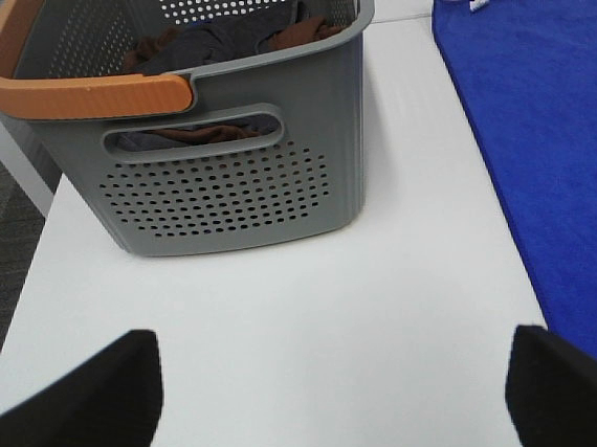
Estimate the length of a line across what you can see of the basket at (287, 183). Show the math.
Real size ≈ 22.1 cm
Opposite edges: (34, 127), (360, 127)
Size in pixels = 360 - 34 = 326 px
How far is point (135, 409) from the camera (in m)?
0.10
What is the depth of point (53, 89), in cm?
30.5
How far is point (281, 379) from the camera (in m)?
0.38
